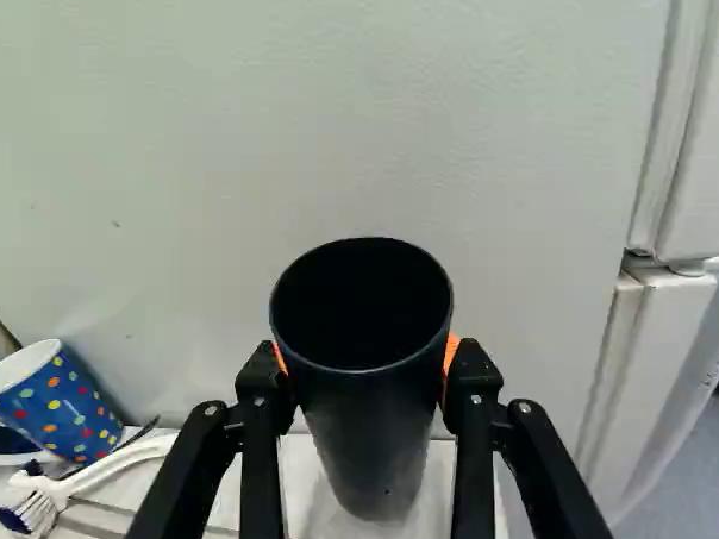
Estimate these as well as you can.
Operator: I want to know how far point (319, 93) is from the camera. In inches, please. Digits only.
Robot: 6.3
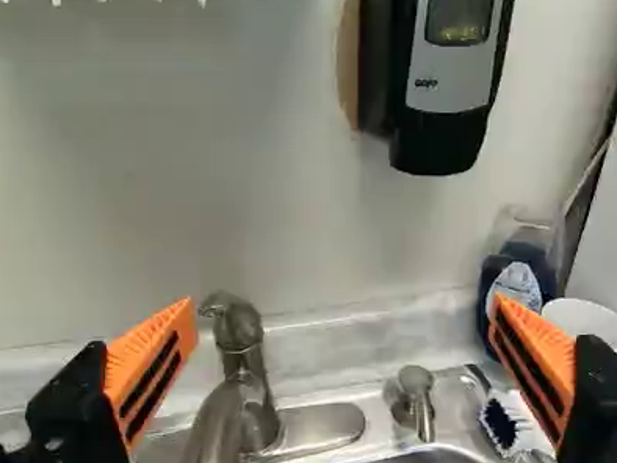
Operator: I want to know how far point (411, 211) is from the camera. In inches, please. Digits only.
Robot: 18.4
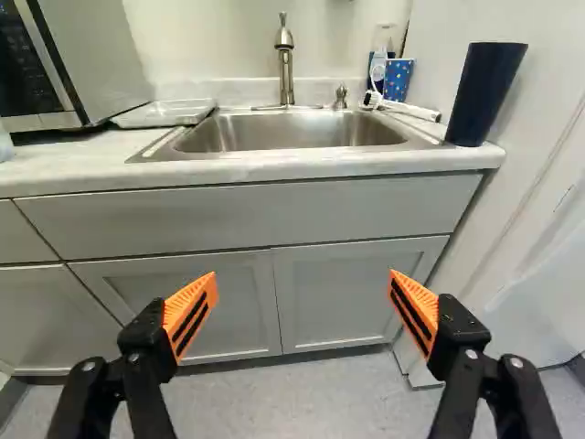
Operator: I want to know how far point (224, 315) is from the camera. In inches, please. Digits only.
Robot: 25.3
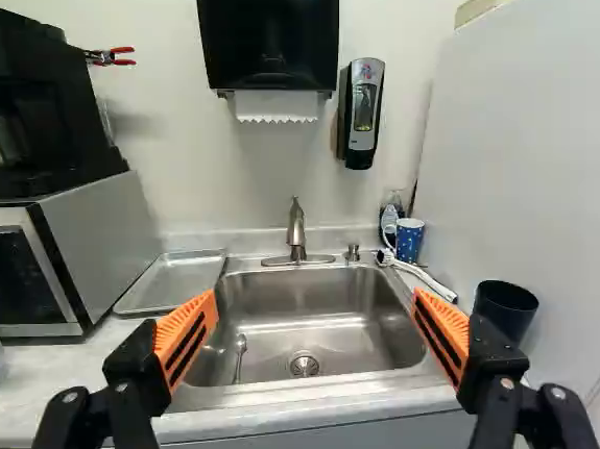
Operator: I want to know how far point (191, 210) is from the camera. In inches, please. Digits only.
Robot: 35.8
